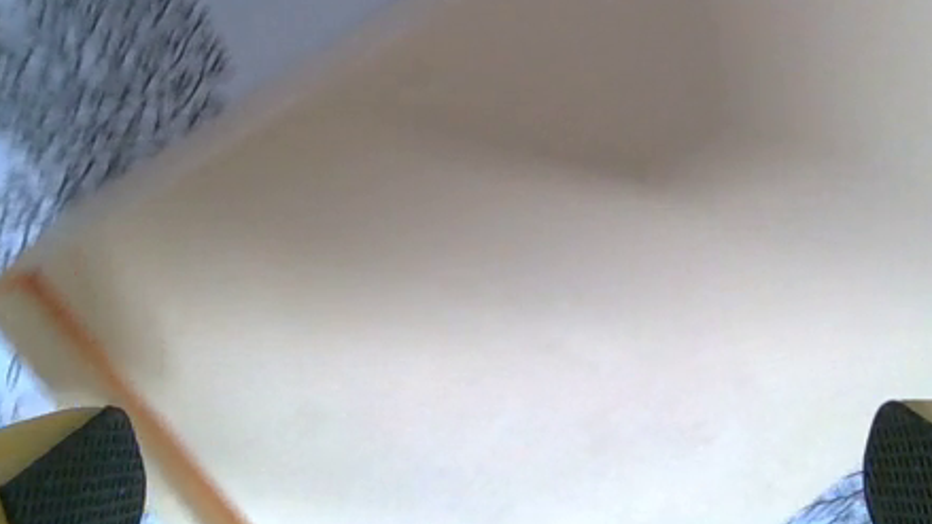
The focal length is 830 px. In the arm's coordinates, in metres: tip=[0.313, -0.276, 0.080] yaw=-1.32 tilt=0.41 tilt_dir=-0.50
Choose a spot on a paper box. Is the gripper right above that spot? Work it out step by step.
Paper box: at (652, 204)
Spot straight below the gripper: (454, 358)
Offset right in the picture ≈ 0.029 m
Offset up in the picture ≈ 0.020 m
Picture right, in the arm's axes = (cos(yaw), sin(yaw)) = (cos(-1.32), sin(-1.32)) = (0.248, -0.969)
Picture up, in the arm's axes = (-sin(yaw), cos(yaw)) = (0.969, 0.248)
Move = offset right · picture right + offset up · picture up = 0.029 · (0.248, -0.969) + 0.020 · (0.969, 0.248) = (0.027, -0.023) m
Target = tip + move = (0.313, -0.276) + (0.027, -0.023) = (0.340, -0.299) m
Distance to move = √(0.027² + (-0.023)²) = 0.035 m
Lined up (within 0.02 m)? 0.035 ≥ 0.02, so no
